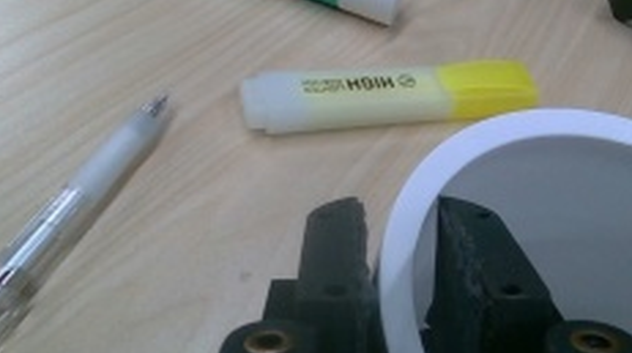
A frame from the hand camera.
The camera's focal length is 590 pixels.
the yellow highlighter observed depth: 0.220 m.
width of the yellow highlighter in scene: 0.021 m.
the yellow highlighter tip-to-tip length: 0.119 m.
